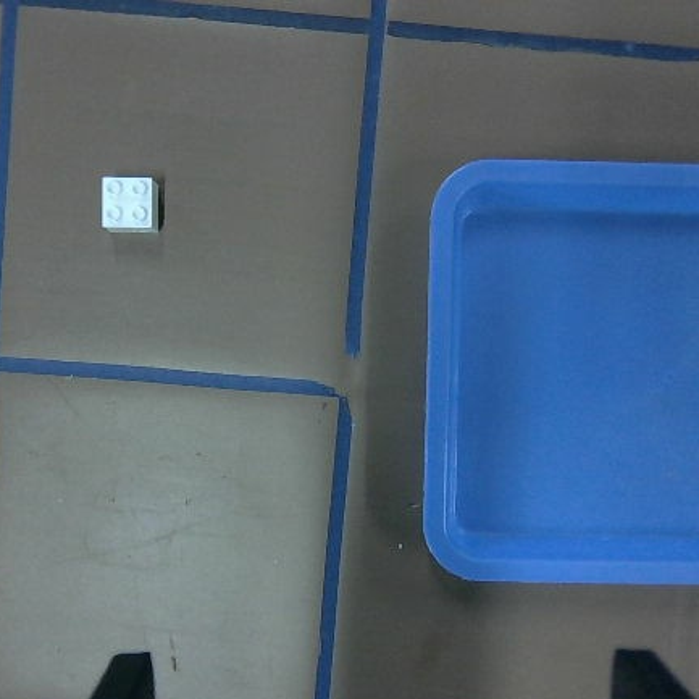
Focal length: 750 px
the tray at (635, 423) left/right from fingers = 0.192 m to the right
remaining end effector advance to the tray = 0.349 m
